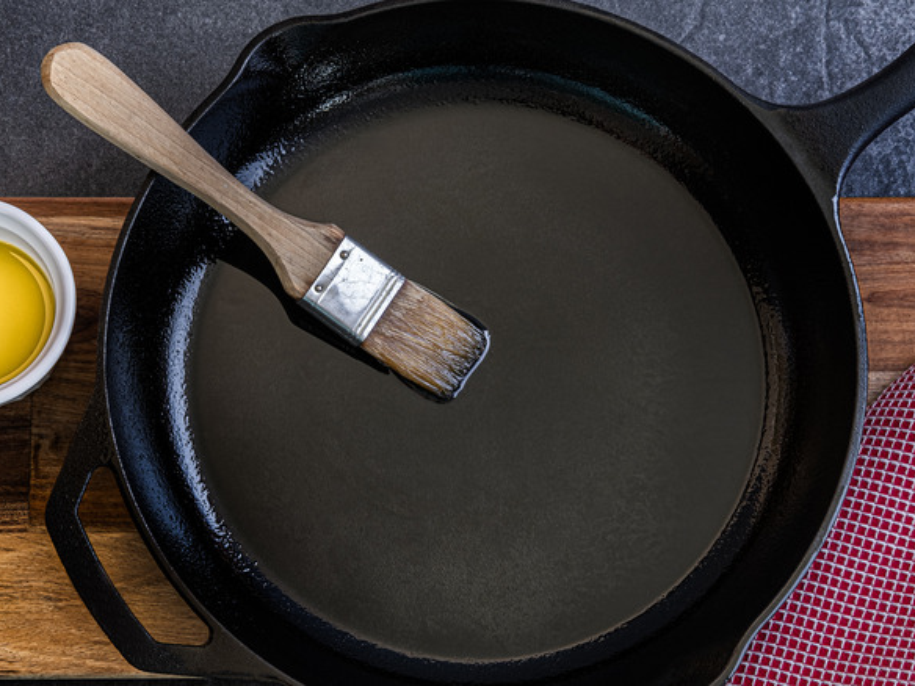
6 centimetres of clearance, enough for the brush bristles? Yes.
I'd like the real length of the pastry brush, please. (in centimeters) About 21.2 centimetres, I think.
